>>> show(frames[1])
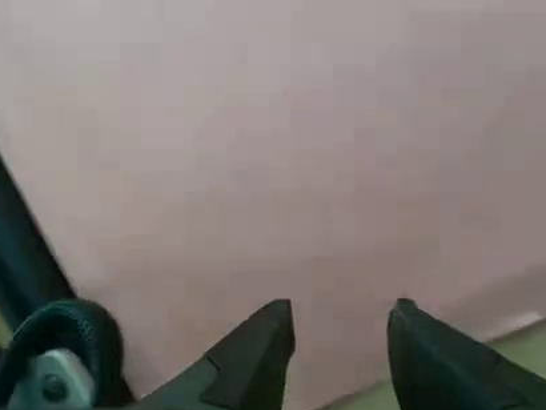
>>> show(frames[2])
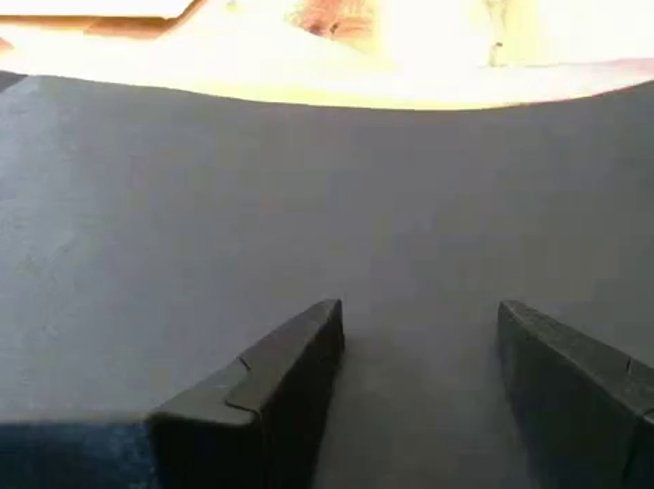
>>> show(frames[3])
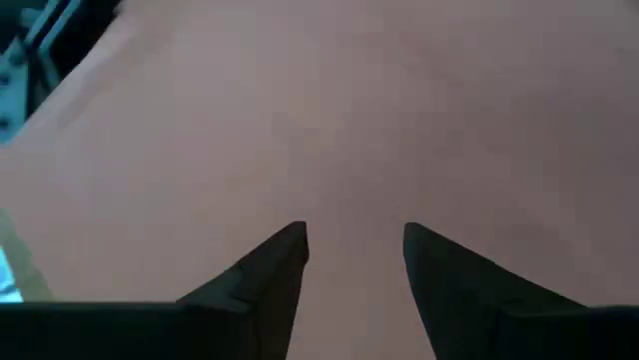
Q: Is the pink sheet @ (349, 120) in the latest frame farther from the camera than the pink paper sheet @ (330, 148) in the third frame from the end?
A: yes
